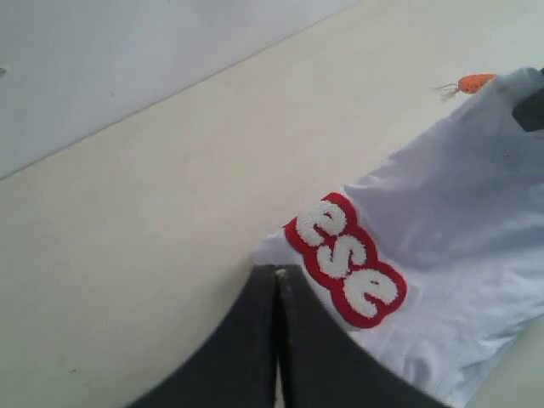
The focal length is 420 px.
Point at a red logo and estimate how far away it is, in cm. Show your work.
Location: (367, 289)
Opposite edges: (319, 283), (374, 244)
Apparent size = √((374 - 319)² + (283 - 244)²) = 67 px
Actual size ≈ 6.8 cm
Depth = focal length × actual size / apparent size = 420 × 6.8 / 67 = 42.6 cm
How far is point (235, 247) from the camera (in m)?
0.43
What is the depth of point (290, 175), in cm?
47.5
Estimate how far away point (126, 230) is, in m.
0.44
